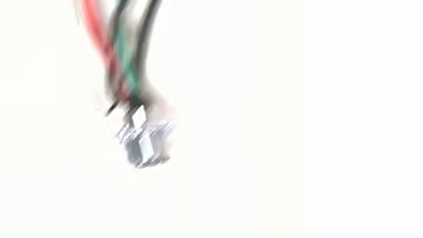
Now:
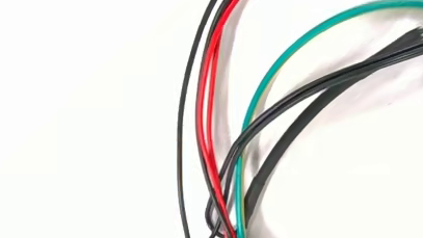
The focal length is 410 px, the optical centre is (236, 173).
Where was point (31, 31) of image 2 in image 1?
out of view
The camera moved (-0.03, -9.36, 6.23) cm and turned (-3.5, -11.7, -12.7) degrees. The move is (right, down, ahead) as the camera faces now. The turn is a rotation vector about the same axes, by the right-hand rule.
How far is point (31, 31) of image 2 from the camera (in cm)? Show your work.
In image 1: out of view, so can't triangulate
Depth ≈ 17.3 cm
